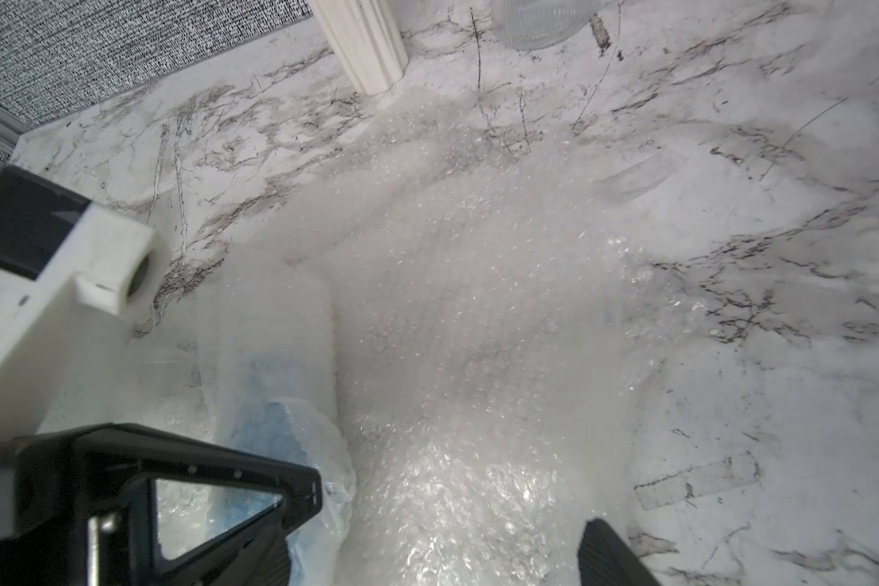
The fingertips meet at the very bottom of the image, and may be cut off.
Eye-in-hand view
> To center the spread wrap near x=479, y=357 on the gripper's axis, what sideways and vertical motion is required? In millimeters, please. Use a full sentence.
It's 38 millimeters right and 41 millimeters down in the gripper's frame.
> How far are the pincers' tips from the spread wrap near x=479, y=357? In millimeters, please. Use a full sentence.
The distance separating the spread wrap near x=479, y=357 from the fingertips is 174 millimeters.
